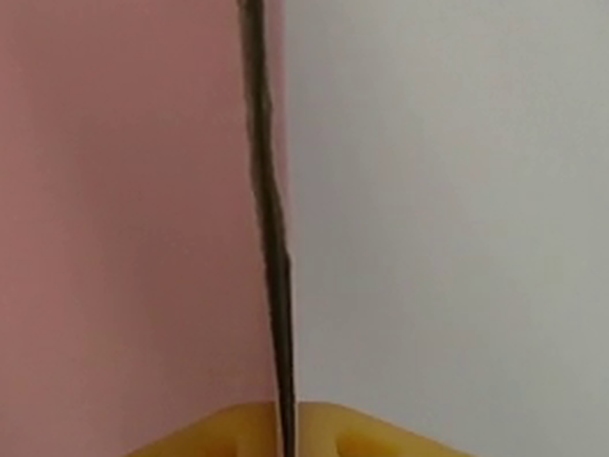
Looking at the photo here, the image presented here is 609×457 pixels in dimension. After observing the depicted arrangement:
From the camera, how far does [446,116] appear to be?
1.012 feet

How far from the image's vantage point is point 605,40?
0.374m

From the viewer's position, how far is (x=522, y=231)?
12.69 inches

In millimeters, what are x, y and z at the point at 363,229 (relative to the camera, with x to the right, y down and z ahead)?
(18, 0, 278)

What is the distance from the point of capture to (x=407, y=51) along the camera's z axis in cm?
30.3

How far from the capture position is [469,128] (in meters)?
0.315

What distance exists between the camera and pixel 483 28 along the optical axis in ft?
1.077

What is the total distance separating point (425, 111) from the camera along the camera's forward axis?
11.95 inches

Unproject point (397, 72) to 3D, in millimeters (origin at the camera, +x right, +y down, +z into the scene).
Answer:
(31, -52, 298)

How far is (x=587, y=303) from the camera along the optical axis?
33.7cm

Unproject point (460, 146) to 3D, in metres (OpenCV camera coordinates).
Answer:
(0.053, -0.029, 0.311)

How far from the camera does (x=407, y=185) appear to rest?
11.52 inches
